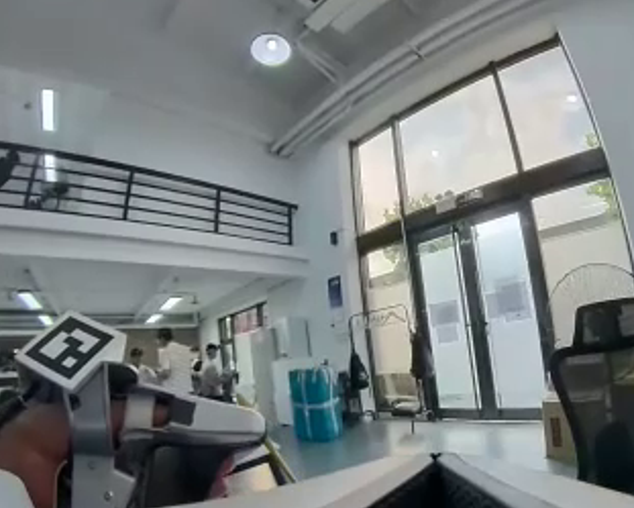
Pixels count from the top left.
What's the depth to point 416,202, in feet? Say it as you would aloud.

thirteen feet

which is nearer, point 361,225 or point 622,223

point 622,223

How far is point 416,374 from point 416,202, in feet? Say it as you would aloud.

seven feet

